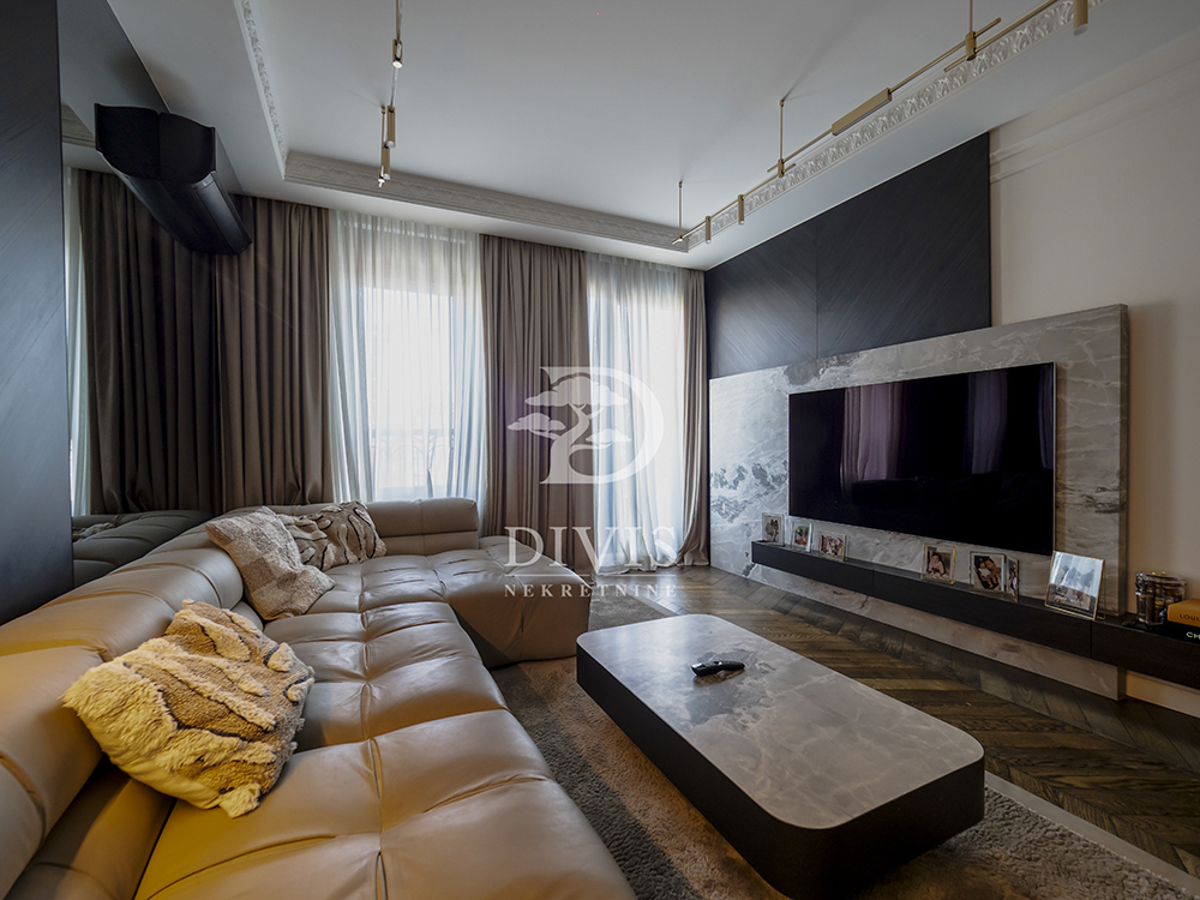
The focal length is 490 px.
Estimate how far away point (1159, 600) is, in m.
1.998
